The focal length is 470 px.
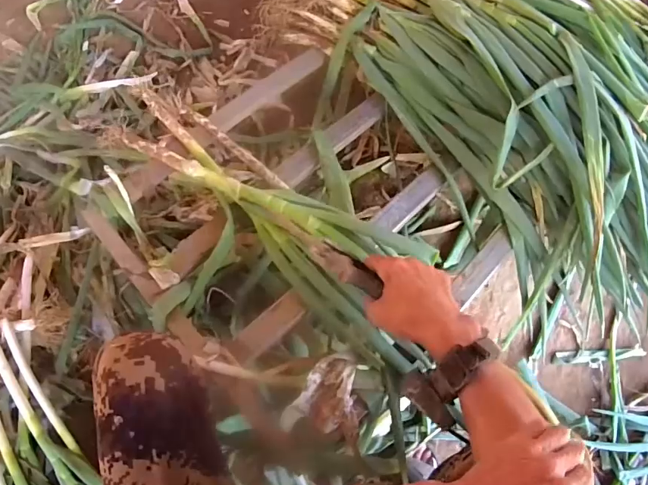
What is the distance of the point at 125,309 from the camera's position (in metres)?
0.933

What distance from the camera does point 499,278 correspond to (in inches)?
41.67

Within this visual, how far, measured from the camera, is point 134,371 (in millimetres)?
431

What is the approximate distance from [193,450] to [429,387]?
0.864ft

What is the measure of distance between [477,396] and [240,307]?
61.0 centimetres

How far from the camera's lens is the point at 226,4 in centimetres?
144.3

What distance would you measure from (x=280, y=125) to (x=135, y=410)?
0.933 meters

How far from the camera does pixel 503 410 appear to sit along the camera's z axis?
37.2 centimetres

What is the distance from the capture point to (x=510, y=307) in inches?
40.67

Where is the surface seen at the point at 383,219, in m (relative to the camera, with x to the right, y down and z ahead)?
(0.092, -0.036, 0.713)

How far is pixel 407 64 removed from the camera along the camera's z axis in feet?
2.608

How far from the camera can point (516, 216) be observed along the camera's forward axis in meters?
0.718

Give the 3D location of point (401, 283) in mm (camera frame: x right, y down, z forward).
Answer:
(80, 42, 476)

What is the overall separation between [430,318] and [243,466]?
59.3cm

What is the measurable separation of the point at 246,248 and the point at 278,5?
550 millimetres

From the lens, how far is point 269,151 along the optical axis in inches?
45.41

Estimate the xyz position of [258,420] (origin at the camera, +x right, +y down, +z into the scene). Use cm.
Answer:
(-8.3, 23.5, 58.1)

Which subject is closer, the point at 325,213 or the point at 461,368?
the point at 461,368

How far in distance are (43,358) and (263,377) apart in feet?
1.979
